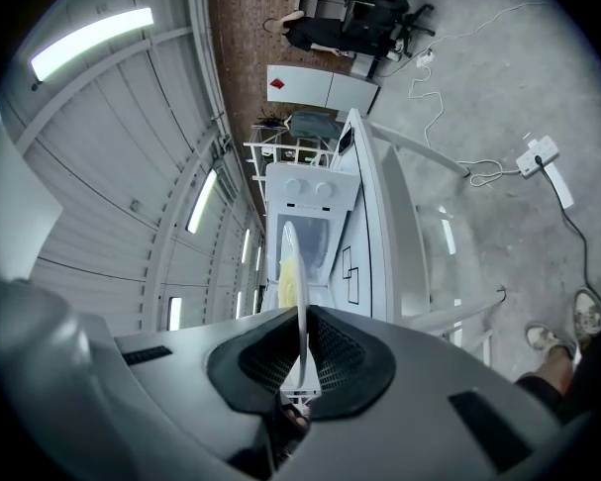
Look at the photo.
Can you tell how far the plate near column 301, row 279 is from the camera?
The plate near column 301, row 279 appears at a camera distance of 0.11 meters.
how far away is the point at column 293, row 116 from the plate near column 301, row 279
The straight-line distance between the plate near column 301, row 279 and the point at column 293, row 116 is 2.83 meters.
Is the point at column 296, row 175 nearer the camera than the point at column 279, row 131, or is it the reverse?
For the point at column 296, row 175 versus the point at column 279, row 131, closer to the camera is the point at column 296, row 175.
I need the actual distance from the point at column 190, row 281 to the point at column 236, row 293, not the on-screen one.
A straight line from the point at column 190, row 281 to the point at column 236, row 293 would be 1.73 meters long.
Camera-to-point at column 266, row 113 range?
The point at column 266, row 113 appears at a camera distance of 2.22 meters.
